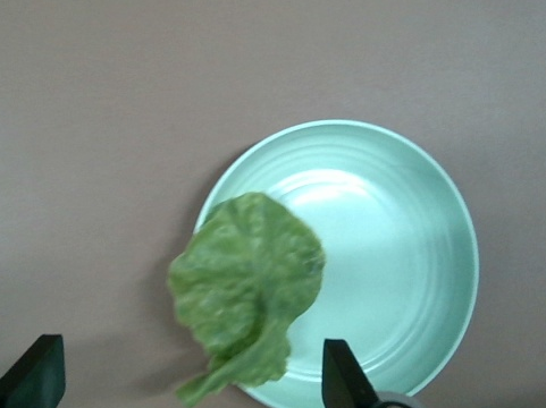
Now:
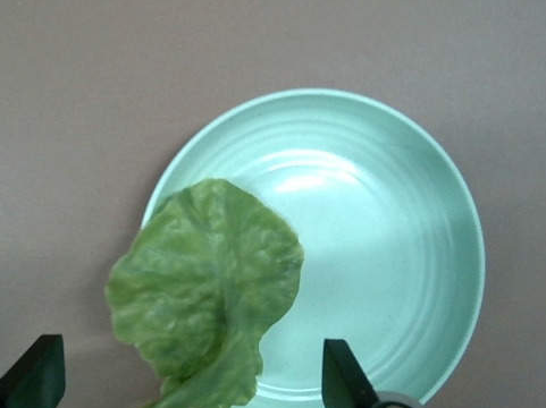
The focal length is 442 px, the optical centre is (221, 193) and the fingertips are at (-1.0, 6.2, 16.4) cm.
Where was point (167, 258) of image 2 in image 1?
[216, 257]
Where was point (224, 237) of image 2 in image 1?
[262, 241]
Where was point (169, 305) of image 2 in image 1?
[218, 295]
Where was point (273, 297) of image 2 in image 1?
[300, 292]
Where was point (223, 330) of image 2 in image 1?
[261, 317]
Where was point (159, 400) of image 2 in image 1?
[210, 372]
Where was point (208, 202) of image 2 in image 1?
[249, 211]
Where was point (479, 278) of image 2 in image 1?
[474, 281]
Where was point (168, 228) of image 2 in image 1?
[217, 232]
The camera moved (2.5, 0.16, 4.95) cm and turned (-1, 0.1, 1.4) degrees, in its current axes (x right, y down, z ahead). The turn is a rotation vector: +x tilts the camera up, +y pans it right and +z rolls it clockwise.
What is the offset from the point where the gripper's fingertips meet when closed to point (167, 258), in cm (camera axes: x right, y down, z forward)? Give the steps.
Same point in image 1: (216, 257)
Lens distortion: small
With the camera's turn undone = (216, 257) rotated by (1, -0.1, -1.4) degrees = (217, 249)
Disparity in x = 217 - 167 = 50 px
Pixels from centre = 217 - 221 = -4 px
Depth = (focal length · move right - pixels from centre · move ahead) / disparity = (442 · 2.5 - (-4) · 4.95) / 50 = (1105 - (-19.8)) / 50 = 1124.8 / 50 = 22.5 cm
Right of the camera = (x - centre x) · depth / focal length = (167 - 221) · 22.5 / 442 = -2.7 cm
Down from the camera = (y - centre y) · depth / focal length = (258 - 193) · 22.5 / 442 = 3.3 cm
From the fingertips = (right, down, depth) - fingertips = (-2.7, 3.3, 22.5) - (-1.0, 6.2, 16.4) = (-1.7, -2.9, 6.1) cm
Between the fingers? no
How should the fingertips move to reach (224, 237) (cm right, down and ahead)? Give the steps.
Same point in image 1: (262, 241)
Lens distortion: small
With the camera's turn undone = (262, 241) rotated by (1, -0.1, -1.4) degrees = (262, 232)
Disparity in x = 262 - 224 = 38 px
Pixels from centre = 262 - 221 = 41 px
Depth = (focal length · move right - pixels from centre · move ahead) / disparity = (442 · 2.5 - 41 · 4.95) / 38 = (1105 - 202.95) / 38 = 902.05 / 38 = 23.7 cm
Right of the camera = (x - centre x) · depth / focal length = (224 - 221) · 23.7 / 442 = 0.2 cm
Down from the camera = (y - centre y) · depth / focal length = (237 - 193) · 23.7 / 442 = 2.4 cm
From the fingertips = (right, down, depth) - fingertips = (0.2, 2.4, 23.7) - (-1.0, 6.2, 16.4) = (1.2, -3.8, 7.3) cm
Between the fingers? no
